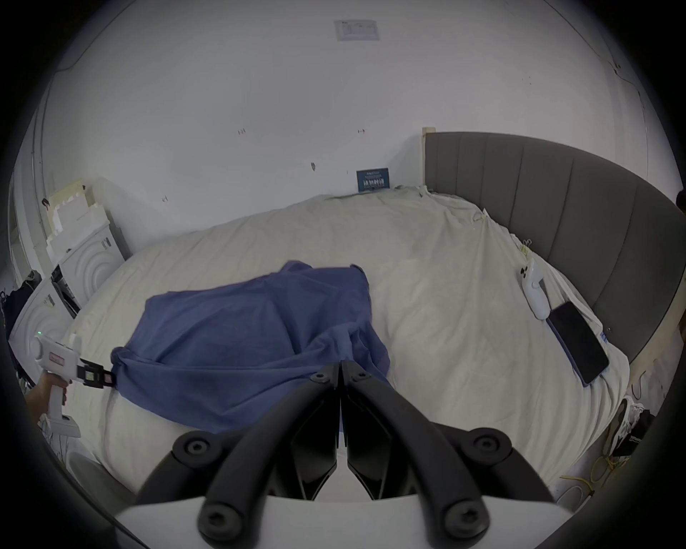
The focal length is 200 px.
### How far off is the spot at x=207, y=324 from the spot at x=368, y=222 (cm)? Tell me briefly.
From the spot at x=368, y=222 to the spot at x=207, y=324 it is 52.4 cm.

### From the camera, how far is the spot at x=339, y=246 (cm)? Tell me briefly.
The camera sees the spot at x=339, y=246 at a depth of 52.5 cm.

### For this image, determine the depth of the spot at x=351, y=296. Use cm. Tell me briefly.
The spot at x=351, y=296 appears at a camera distance of 35.4 cm.

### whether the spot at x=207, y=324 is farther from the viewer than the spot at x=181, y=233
nope

